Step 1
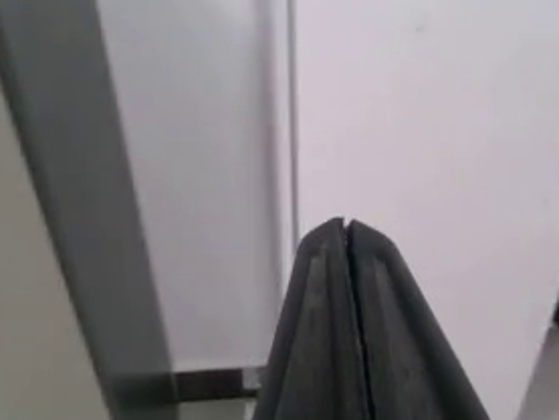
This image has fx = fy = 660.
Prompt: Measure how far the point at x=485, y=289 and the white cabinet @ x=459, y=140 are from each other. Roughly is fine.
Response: 6 inches

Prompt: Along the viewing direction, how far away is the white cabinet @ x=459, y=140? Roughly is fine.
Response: 18 inches

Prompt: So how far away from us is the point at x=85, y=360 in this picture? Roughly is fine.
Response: 23 inches

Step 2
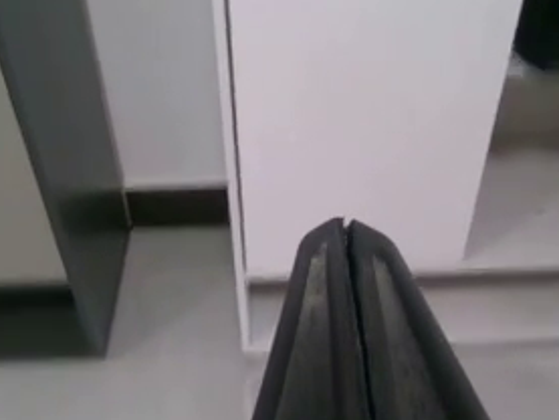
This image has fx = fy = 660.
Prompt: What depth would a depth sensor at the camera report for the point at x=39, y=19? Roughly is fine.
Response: 25 inches

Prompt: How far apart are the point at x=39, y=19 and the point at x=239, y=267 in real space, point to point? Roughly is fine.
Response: 12 inches

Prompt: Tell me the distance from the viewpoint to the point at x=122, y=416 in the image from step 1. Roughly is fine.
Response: 25 inches

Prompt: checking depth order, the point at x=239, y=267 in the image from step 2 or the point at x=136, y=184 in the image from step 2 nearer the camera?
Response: the point at x=239, y=267 in the image from step 2

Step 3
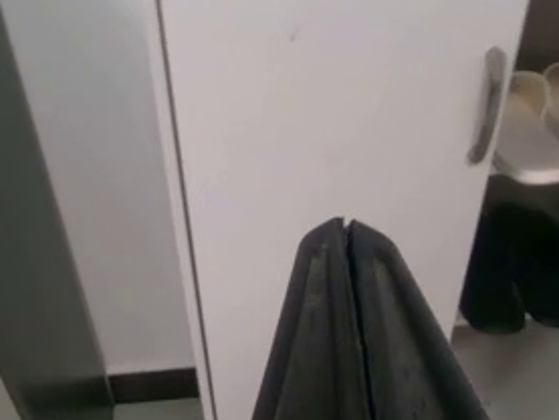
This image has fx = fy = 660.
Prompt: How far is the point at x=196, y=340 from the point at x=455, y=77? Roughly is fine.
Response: 12 inches

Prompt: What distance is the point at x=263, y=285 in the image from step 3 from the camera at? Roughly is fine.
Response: 22 inches

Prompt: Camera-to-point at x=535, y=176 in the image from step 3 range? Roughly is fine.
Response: 22 inches

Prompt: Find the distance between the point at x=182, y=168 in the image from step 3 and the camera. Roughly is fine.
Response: 18 inches

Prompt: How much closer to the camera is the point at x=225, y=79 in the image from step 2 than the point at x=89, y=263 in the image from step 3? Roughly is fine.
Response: 12 inches

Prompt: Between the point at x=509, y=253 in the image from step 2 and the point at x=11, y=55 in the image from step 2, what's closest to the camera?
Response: the point at x=11, y=55 in the image from step 2

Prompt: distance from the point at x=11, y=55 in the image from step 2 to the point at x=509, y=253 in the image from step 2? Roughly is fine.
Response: 21 inches

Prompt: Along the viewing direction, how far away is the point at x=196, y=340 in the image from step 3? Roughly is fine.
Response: 23 inches

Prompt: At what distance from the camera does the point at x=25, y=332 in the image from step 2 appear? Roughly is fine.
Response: 32 inches

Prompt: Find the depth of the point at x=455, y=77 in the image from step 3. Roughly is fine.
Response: 18 inches

